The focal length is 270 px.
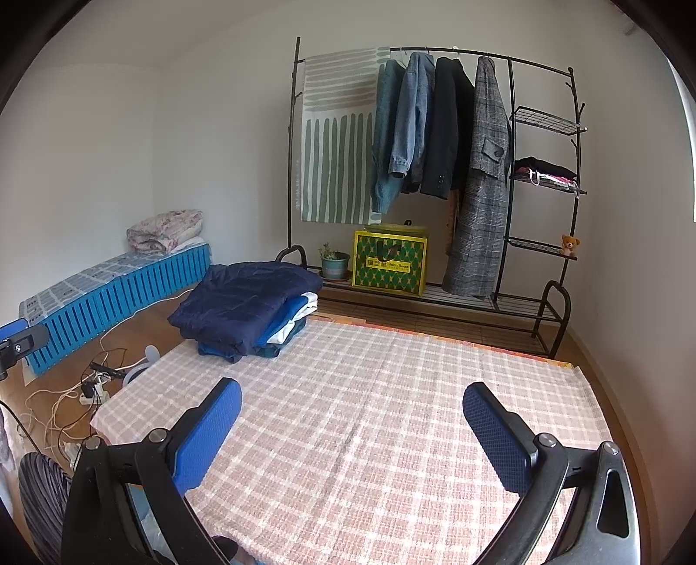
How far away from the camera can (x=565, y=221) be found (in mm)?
1171

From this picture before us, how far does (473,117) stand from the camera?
2.612 ft

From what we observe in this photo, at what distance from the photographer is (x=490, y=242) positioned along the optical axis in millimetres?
1006

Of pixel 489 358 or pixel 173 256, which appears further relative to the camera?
pixel 173 256

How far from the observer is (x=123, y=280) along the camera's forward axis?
4.656ft

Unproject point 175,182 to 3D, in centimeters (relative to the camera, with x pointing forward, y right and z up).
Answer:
(192.4, -159.5, 109.4)

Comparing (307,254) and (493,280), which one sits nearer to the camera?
(493,280)

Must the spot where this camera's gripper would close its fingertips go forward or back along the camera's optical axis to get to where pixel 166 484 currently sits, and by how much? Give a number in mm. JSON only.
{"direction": "back", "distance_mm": 84}

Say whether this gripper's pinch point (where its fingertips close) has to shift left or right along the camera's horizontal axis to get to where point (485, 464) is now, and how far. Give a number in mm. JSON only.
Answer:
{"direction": "right", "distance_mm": 228}

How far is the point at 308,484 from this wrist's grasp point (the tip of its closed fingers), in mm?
328

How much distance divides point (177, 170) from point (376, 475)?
2.642 m

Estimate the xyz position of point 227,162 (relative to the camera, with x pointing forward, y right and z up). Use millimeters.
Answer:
(1740, -946, 1076)

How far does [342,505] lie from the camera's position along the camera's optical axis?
0.307 m

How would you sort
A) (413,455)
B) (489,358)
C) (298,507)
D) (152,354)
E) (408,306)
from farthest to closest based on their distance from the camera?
1. (408,306)
2. (152,354)
3. (489,358)
4. (413,455)
5. (298,507)

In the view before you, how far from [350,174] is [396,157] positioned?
1.238ft

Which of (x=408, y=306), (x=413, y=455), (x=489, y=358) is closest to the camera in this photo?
(x=413, y=455)

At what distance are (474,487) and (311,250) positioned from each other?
165.8 centimetres

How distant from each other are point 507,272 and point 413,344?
112.3cm

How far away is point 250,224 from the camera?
192.3cm

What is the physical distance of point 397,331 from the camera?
75.1cm

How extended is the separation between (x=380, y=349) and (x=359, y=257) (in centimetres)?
70.5

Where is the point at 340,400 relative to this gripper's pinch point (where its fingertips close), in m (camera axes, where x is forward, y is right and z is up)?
(0.380, -0.018, -0.161)

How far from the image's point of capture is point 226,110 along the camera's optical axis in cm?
153.9

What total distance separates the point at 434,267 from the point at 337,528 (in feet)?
4.437

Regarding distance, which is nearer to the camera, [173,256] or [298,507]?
[298,507]

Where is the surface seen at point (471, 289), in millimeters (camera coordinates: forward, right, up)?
(1076, 525, 49)

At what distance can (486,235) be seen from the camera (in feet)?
3.242
